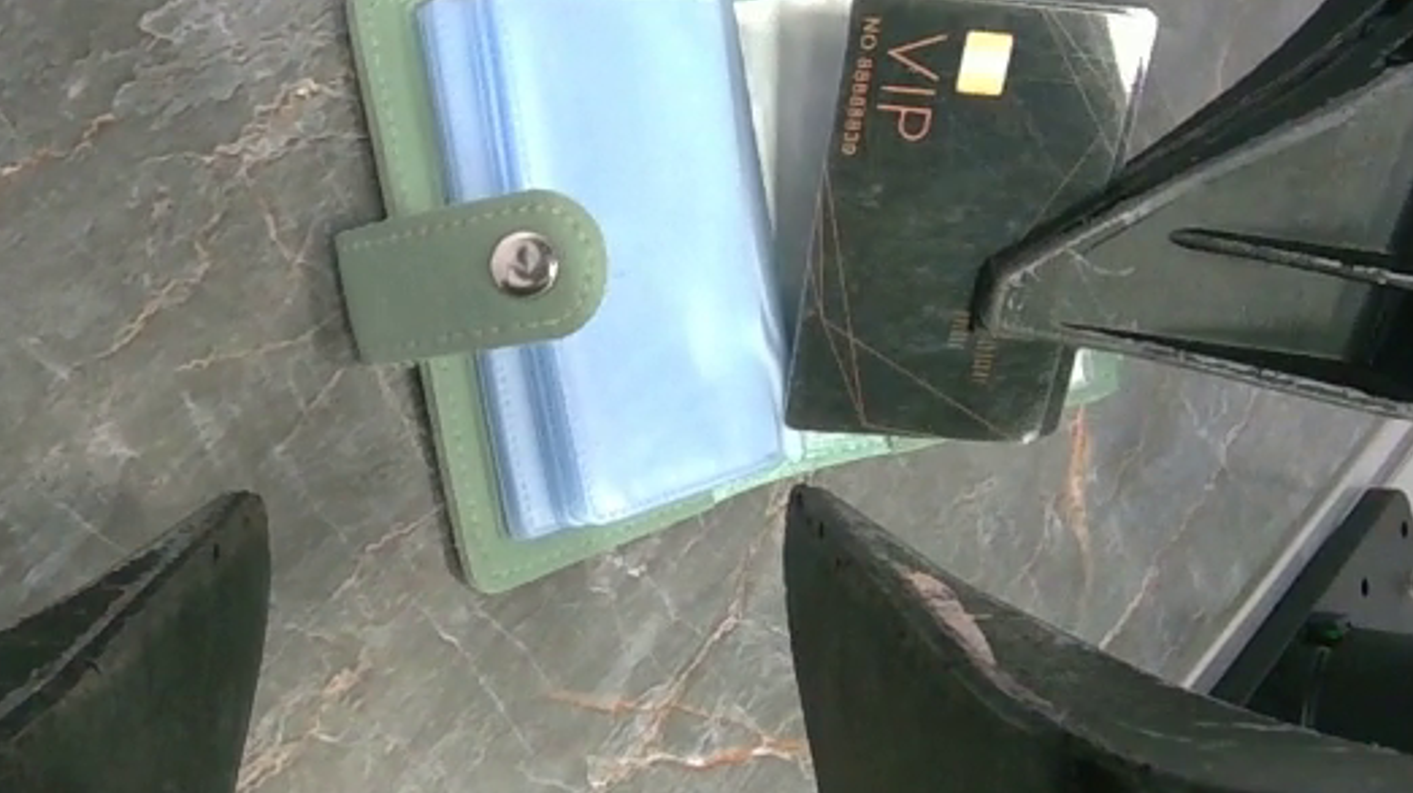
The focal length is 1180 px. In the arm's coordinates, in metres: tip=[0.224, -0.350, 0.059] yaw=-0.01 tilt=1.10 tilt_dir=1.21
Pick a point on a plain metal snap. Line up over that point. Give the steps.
Plain metal snap: at (523, 263)
Going straight down, the gripper lands at: (354, 519)
Gap right in the picture ≈ 0.010 m
Gap up in the picture ≈ 0.037 m
Picture right, in the arm's axes = (cos(yaw), sin(yaw)) = (cos(-0.01), sin(-0.01)) = (1.000, -0.010)
Picture up, in the arm's axes = (-sin(yaw), cos(yaw)) = (0.010, 1.000)
Move = gap right × picture right + gap up × picture up = 0.010 × (1.000, -0.010) + 0.037 × (0.010, 1.000) = (0.010, 0.037) m
Target = tip + move = (0.224, -0.350) + (0.010, 0.037) = (0.234, -0.313) m
Distance to move = √(0.010² + 0.037²) = 0.038 m
Lined up before moving (within 0.02 m)? 0.038 ≥ 0.02, so no
